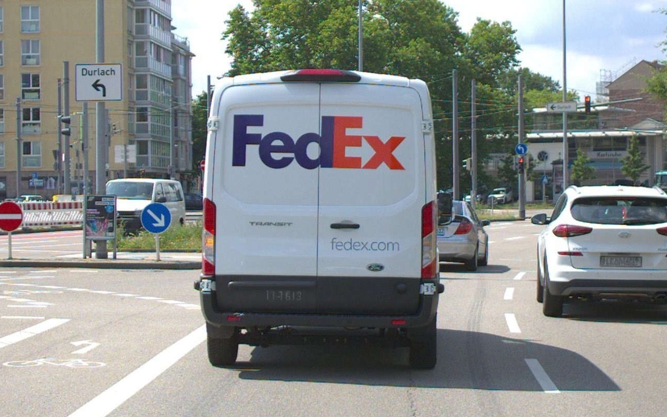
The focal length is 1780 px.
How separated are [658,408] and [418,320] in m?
2.13

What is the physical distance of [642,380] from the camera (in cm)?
1522

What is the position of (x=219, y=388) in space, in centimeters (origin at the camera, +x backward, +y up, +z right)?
(-1392, -140, -89)

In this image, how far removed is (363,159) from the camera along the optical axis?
46.7 ft

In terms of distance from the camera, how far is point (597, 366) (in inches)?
633

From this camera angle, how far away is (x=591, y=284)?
2118 cm

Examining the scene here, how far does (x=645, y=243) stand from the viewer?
21105mm

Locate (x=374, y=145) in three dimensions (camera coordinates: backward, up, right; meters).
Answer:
(-14.24, 0.50, 0.33)

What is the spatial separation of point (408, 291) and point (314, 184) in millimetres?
1137

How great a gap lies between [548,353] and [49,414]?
6574mm

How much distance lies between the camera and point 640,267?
21.1 metres

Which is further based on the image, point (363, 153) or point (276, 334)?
point (276, 334)

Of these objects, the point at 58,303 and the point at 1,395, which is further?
the point at 58,303

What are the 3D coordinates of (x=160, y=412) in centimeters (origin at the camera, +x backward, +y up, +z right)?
(-1233, -141, -120)

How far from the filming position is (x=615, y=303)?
21792mm

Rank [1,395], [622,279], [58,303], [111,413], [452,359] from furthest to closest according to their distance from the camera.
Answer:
[58,303]
[622,279]
[452,359]
[1,395]
[111,413]

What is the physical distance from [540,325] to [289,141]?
746cm

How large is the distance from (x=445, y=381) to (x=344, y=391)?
3.77 feet

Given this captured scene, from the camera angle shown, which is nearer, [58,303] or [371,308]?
[371,308]

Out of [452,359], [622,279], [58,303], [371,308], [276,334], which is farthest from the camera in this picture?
[58,303]

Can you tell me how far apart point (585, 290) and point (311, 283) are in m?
7.78

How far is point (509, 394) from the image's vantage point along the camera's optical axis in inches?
545

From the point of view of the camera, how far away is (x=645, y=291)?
69.2 ft
